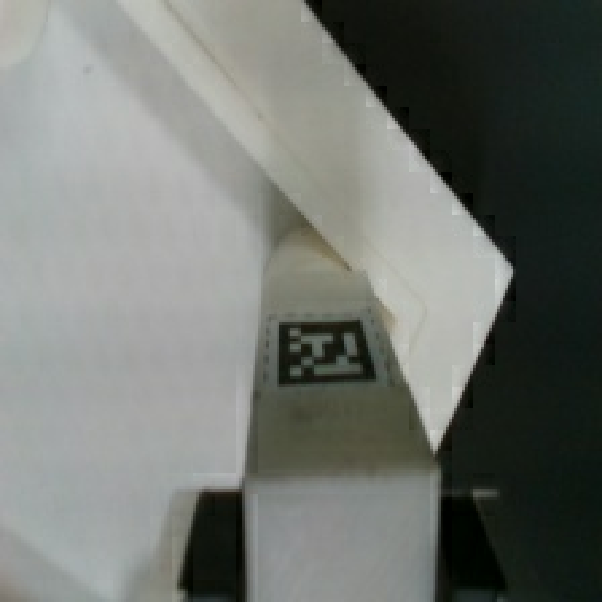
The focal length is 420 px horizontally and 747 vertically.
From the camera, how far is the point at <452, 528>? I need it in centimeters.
7.7 cm
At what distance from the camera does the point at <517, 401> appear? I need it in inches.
6.9 in
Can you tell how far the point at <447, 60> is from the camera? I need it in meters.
0.148 m
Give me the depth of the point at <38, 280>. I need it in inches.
5.9 in
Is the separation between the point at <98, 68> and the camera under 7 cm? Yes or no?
no
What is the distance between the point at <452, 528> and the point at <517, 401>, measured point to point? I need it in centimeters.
11.6 cm
